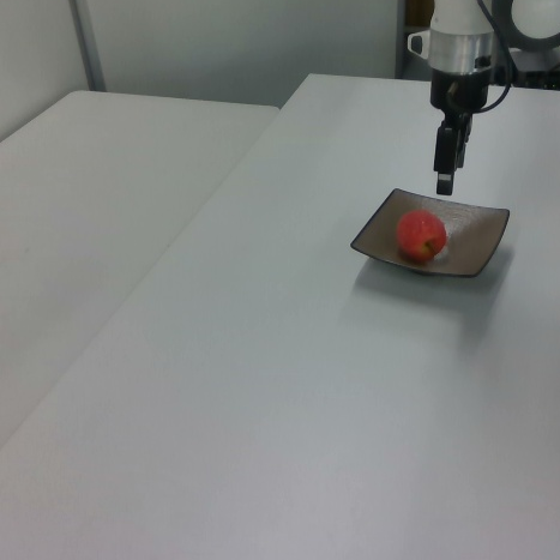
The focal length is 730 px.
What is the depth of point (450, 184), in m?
1.007
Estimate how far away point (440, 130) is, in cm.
95.5
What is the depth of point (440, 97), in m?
0.964
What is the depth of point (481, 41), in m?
0.906
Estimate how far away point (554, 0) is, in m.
0.773
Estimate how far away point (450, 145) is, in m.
0.956
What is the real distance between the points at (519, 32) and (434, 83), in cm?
17.3
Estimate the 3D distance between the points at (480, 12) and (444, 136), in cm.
15.5
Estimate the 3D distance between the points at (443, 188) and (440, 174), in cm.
2.3
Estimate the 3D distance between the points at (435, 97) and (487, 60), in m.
0.080
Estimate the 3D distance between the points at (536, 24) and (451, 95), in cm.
17.6
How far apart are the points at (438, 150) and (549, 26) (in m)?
0.219
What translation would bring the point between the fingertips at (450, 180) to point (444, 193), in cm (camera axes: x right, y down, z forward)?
-2.0, 2.4, -4.5
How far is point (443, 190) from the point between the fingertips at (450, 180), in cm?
5.6
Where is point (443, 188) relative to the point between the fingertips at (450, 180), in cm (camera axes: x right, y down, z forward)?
-2.2, 1.8, -4.8
